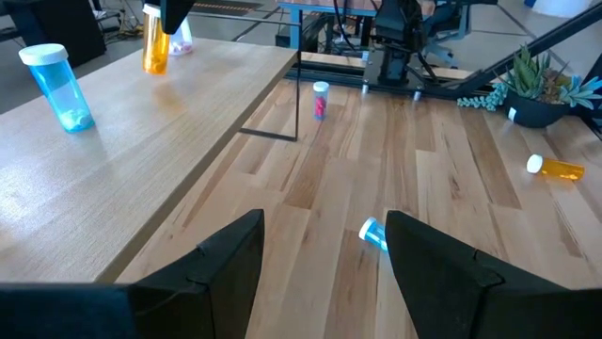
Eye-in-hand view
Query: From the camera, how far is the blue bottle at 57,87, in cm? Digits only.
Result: 22.2
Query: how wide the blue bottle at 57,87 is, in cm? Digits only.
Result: 2.4
